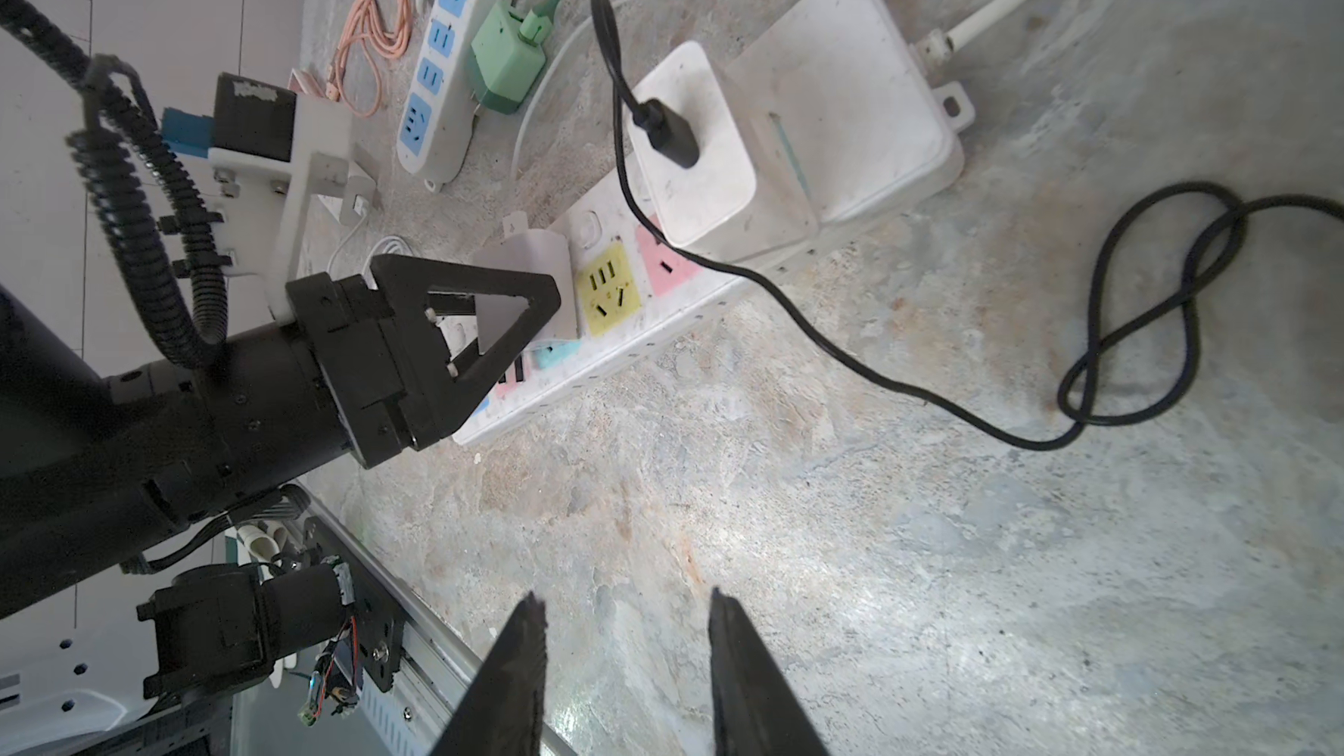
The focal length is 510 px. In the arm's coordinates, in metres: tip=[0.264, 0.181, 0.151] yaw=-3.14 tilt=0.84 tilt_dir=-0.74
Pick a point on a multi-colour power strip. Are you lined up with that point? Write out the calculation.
Multi-colour power strip: pixel (866, 126)
Going straight down, the gripper lands at: (858, 485)
Gap right in the picture ~ 0.015 m
Gap up in the picture ~ 0.121 m
Picture right, in the arm's axes = (cos(yaw), sin(yaw)) = (cos(-3.14), sin(-3.14)) = (-1.000, -0.002)
Picture up, in the arm's axes = (-sin(yaw), cos(yaw)) = (0.002, -1.000)
Move = gap right * picture right + gap up * picture up = 0.015 * (-1.000, -0.002) + 0.121 * (0.002, -1.000) = (-0.015, -0.121) m
Target = tip + move = (0.264, 0.181) + (-0.015, -0.121) = (0.249, 0.060) m
Distance to move = sqrt((-0.015)**2 + (-0.121)**2) = 0.122 m
Lined up (within 0.02 m)? 0.122 >= 0.02, so no
